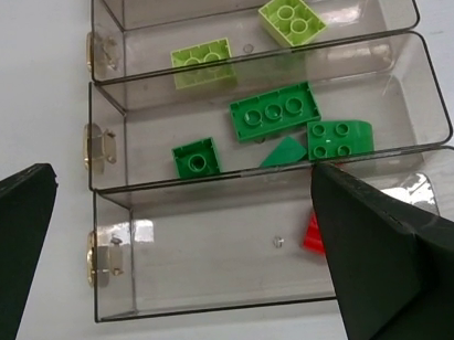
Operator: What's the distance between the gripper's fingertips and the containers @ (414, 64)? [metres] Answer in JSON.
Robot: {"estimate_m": 0.226}
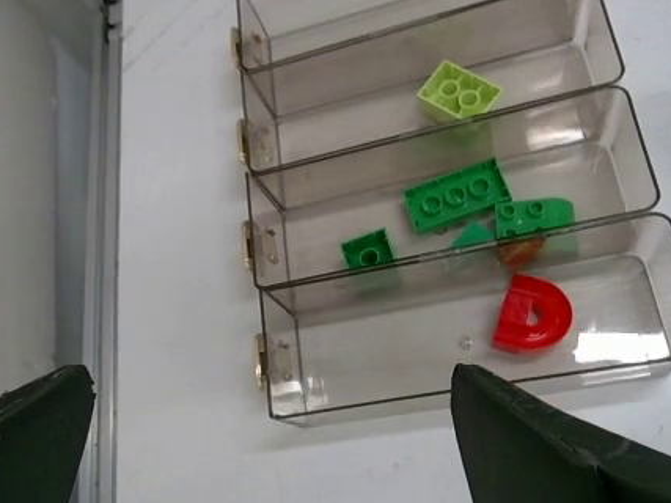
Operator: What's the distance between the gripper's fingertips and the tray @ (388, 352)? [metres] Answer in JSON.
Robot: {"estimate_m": 0.259}
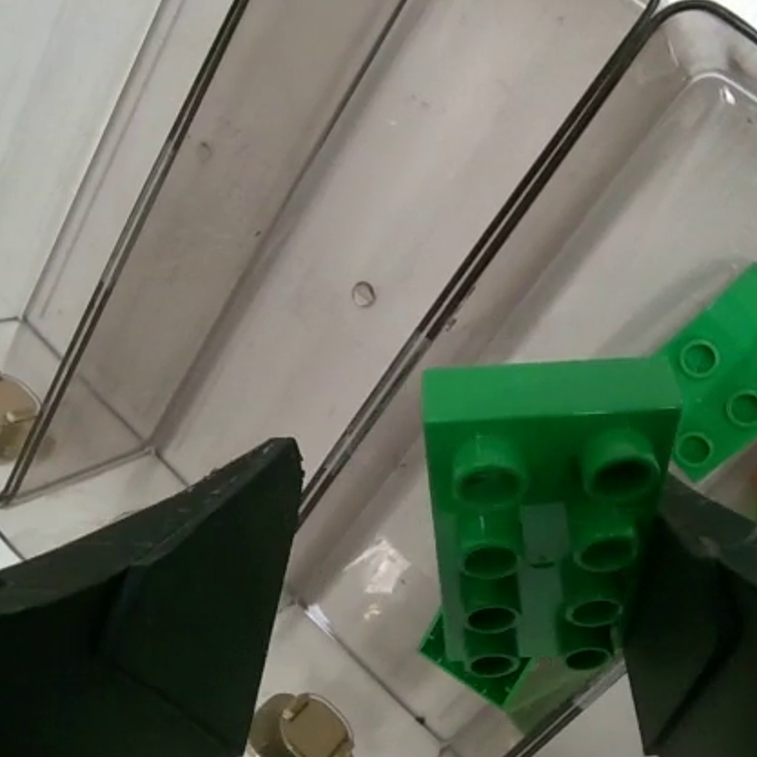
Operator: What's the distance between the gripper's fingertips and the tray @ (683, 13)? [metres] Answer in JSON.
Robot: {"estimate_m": 0.095}
